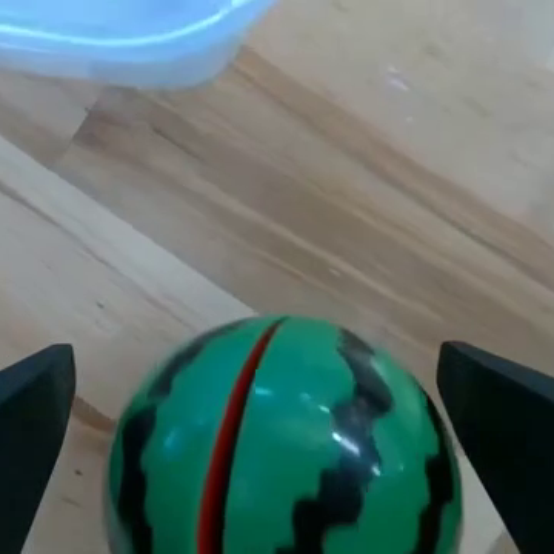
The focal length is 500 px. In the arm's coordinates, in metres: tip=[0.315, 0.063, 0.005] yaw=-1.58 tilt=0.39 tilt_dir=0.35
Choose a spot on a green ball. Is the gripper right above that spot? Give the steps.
Green ball: at (283, 456)
Going straight down, the gripper lands at: (260, 364)
Offset right in the picture ≈ 0.005 m
Offset up in the picture ≈ -0.007 m
Picture right, in the arm's axes = (cos(yaw), sin(yaw)) = (cos(-1.58), sin(-1.58)) = (-0.009, -1.000)
Picture up, in the arm's axes = (-sin(yaw), cos(yaw)) = (1.000, -0.009)
Move = offset right × picture right + offset up × picture up = 0.005 × (-0.009, -1.000) + (-0.007) × (1.000, -0.009) = (-0.007, -0.005) m
Goal = tip + move = (0.315, 0.063) + (-0.007, -0.005) = (0.308, 0.058) m
Distance to move = √((-0.007)² + (-0.005)²) = 0.009 m
Lined up (within 0.02 m)? 0.009 < 0.02, so yes
